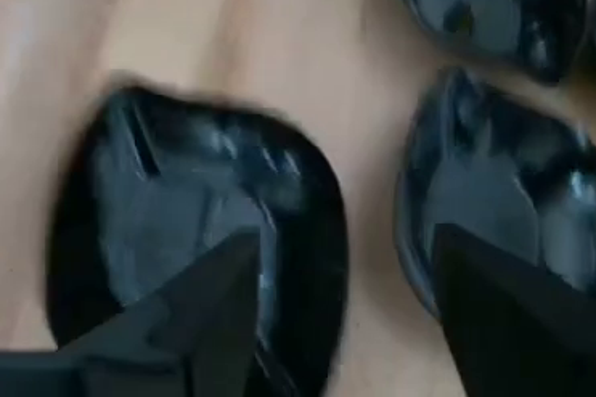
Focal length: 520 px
left or right for the glossy black plate at (508, 177)
right
Given the gripper's current pointing direction, how far ahead of the fingertips is the glossy black plate at (508, 177)? No need to be exact. Say it as you would aloud.
fifty-nine millimetres
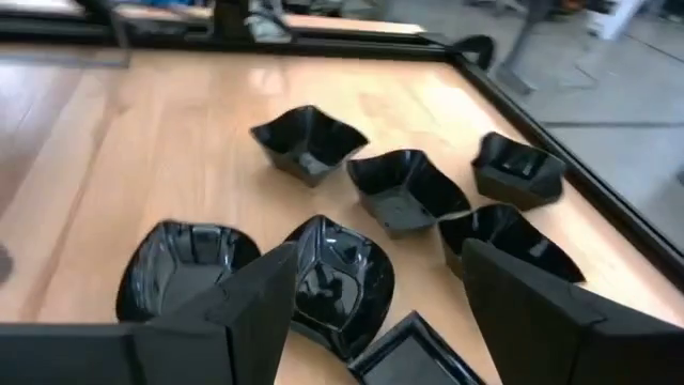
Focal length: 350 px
left or right for the square black dish at (307, 140)
left
Given the gripper's current pointing direction, how far ahead of the fingertips is the square black dish at (307, 140)? No need to be exact. Say it as you would aloud.
two hundred sixty-three millimetres
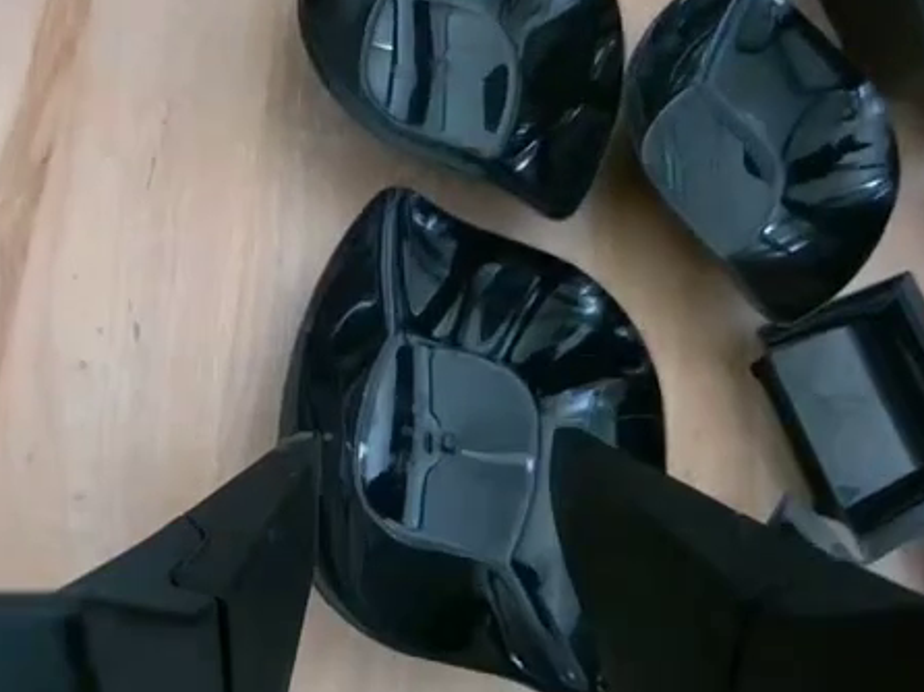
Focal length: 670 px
left or right for the black plate at (471, 355)
right
Given the gripper's current pointing direction, how far ahead of the fingertips is the square black dish at (893, 440)? No need to be exact. Say it as you would aloud.
sixty-one millimetres
